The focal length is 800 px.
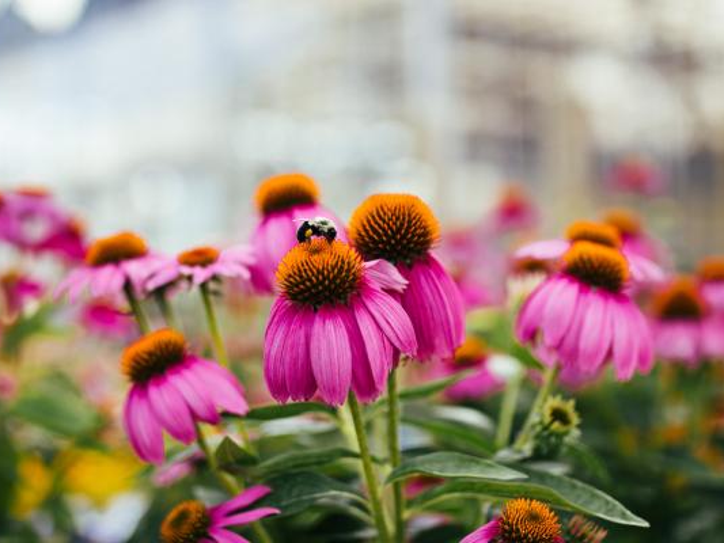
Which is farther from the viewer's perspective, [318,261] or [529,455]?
[529,455]

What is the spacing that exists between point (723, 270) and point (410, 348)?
0.51 m

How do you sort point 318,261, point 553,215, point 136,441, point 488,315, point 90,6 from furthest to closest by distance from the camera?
point 90,6, point 553,215, point 488,315, point 136,441, point 318,261

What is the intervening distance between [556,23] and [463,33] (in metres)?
0.31

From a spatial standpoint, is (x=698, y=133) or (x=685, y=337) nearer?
(x=685, y=337)

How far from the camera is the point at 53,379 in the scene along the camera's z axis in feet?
2.21

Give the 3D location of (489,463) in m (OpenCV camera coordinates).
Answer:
(0.05, 0.07, 0.31)

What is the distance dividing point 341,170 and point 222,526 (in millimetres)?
2153

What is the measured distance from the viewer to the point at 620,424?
71 centimetres

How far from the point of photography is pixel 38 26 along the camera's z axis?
3.31 meters

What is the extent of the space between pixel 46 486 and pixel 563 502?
0.62 meters

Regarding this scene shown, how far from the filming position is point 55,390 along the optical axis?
25.9 inches

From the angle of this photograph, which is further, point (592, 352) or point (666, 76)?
point (666, 76)

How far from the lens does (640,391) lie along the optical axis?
749mm

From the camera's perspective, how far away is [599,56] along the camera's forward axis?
2.50 metres

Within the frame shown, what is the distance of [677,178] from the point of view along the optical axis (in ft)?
8.79

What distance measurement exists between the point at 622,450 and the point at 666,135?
2.21 metres

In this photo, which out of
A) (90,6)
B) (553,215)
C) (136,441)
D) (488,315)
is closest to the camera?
(136,441)

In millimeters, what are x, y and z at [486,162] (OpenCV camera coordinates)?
(374, -328, 2396)

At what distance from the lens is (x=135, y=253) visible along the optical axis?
16.8 inches

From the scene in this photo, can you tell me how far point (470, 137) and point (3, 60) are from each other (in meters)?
2.60

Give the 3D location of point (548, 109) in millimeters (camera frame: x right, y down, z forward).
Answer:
(579, -505, 2490)

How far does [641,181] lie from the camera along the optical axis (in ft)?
4.13
